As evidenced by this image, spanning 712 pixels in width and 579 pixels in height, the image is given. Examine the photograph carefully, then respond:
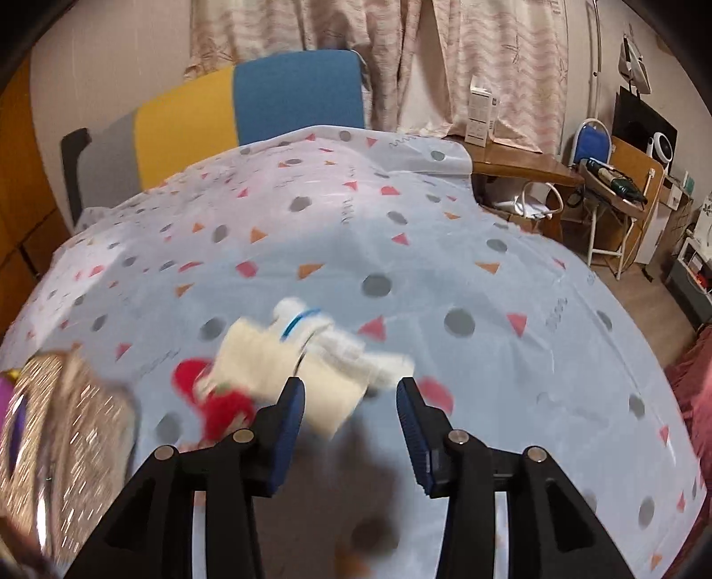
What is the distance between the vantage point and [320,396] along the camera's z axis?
169 millimetres

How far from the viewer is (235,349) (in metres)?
0.18

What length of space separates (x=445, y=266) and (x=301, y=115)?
663 mm

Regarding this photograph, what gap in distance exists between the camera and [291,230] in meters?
0.34

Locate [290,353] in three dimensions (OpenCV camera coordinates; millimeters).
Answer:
(-40, 28, 179)

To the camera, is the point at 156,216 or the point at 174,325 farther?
the point at 156,216

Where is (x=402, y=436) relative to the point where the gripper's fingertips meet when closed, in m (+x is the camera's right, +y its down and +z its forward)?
(0.038, 0.056, 0.055)

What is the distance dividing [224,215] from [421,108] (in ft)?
2.63

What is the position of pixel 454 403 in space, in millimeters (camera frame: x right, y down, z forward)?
(83, 73, 197)

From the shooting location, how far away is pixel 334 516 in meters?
0.14

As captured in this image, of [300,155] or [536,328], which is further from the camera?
[300,155]

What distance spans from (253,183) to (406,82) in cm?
75.1

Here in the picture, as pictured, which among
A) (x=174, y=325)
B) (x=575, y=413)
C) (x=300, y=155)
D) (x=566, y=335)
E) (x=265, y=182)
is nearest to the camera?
(x=575, y=413)

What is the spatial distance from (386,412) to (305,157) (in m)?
0.48

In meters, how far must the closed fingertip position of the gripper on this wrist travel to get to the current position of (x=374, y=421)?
0.08

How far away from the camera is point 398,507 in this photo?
147 millimetres

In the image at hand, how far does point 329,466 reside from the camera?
0.17 m

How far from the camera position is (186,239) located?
408mm

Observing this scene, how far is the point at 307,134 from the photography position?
54.9 centimetres

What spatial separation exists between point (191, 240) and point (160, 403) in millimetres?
302

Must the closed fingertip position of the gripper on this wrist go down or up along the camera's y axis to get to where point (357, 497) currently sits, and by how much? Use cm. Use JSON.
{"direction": "down", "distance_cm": 9.0}

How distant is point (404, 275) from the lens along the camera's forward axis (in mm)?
295

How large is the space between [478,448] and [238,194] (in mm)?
483

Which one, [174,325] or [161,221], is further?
[161,221]

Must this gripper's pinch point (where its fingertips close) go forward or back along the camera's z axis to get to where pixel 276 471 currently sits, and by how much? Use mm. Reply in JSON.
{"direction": "back", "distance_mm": 63}

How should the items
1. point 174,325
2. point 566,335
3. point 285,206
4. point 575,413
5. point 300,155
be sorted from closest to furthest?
point 575,413 → point 566,335 → point 174,325 → point 285,206 → point 300,155

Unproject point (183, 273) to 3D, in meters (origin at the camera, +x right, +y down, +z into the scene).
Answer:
(-0.237, -0.054, 0.336)
